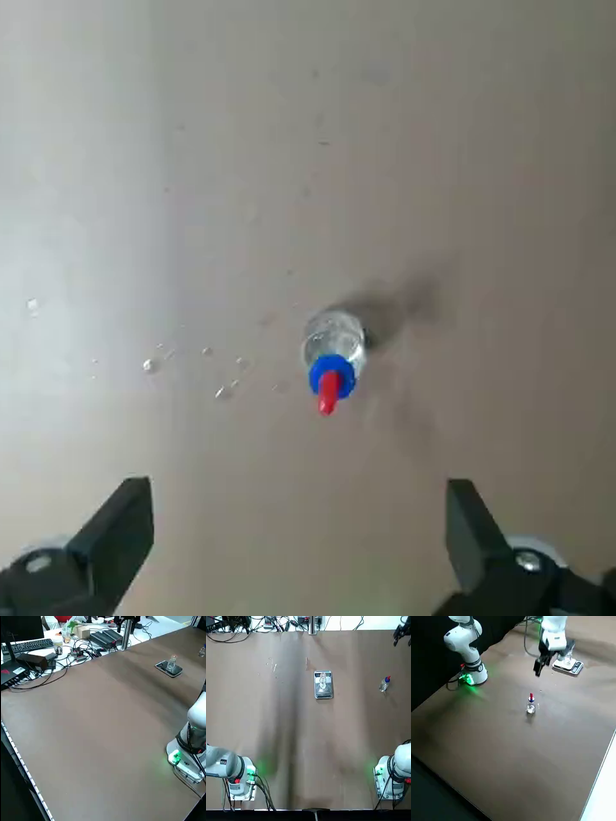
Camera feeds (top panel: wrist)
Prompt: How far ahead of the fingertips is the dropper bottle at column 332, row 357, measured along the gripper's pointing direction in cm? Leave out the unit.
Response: 21.5

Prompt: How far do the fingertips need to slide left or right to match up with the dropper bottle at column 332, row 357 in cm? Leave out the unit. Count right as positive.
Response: 1.0

